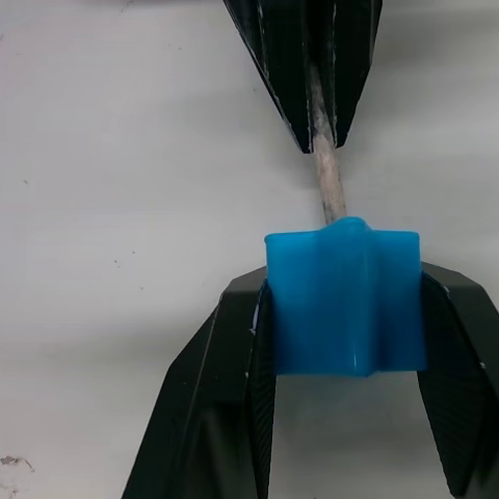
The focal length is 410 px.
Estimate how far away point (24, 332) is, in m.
0.099
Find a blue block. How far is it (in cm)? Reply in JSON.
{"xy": [344, 281], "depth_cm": 7.8}
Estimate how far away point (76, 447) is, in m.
0.094
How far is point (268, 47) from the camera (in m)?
0.079
